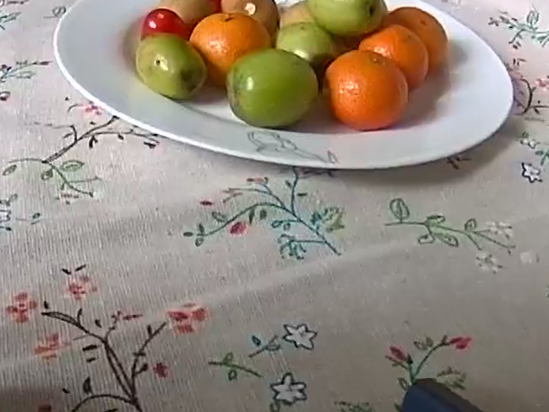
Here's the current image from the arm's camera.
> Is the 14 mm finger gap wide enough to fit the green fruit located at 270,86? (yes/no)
No.
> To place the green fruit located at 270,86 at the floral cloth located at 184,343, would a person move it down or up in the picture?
Down.
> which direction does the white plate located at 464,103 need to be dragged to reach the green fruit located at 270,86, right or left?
Left.
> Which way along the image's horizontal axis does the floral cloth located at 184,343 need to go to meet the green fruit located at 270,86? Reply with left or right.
Right.
